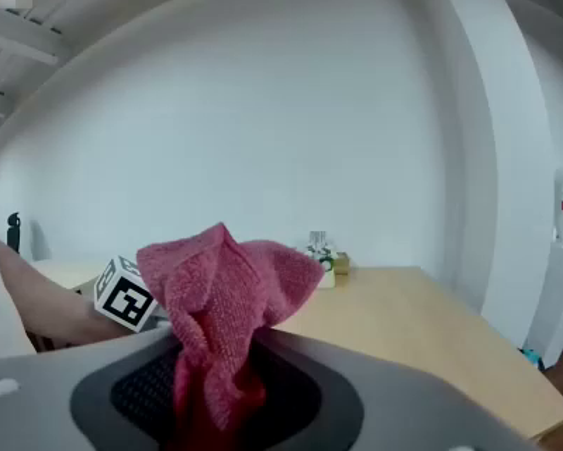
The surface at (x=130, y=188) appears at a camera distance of 1214 millimetres.
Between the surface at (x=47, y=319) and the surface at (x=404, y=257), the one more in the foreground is the surface at (x=47, y=319).
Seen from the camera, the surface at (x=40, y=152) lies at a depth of 1240 millimetres.
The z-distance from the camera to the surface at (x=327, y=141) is 1095 millimetres.
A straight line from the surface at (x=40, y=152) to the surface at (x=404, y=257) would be 3261 millimetres long.
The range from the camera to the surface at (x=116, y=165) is 1200 millimetres.
